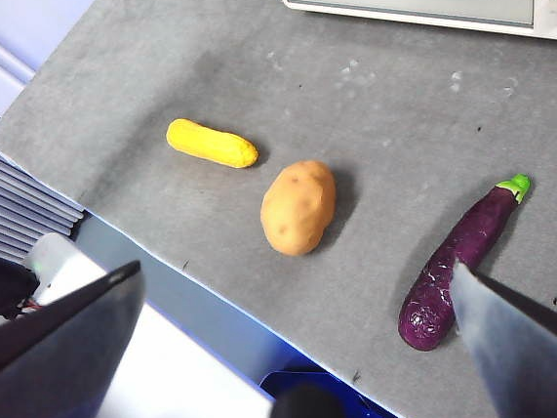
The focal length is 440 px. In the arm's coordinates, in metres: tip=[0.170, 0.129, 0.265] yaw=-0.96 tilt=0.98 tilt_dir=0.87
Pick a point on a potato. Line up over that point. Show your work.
Potato: at (297, 206)
Going straight down, the gripper lands at: (414, 387)
Error right in the image ≈ -0.074 m
Error up in the image ≈ 0.141 m
Image right, in the arm's axes = (cos(yaw), sin(yaw)) = (cos(-0.96), sin(-0.96)) = (0.574, -0.819)
Image up, in the arm's axes = (-sin(yaw), cos(yaw)) = (0.819, 0.574)
Move = error right × image right + error up × image up = -0.074 × (0.574, -0.819) + 0.141 × (0.819, 0.574) = (0.073, 0.142) m
New position = tip + move = (0.170, 0.129) + (0.073, 0.142) = (0.243, 0.271) m
Length of the move = √(0.073² + 0.142²) = 0.160 m
Lined up already (within 0.02 m)? 0.160 ≥ 0.02, so no
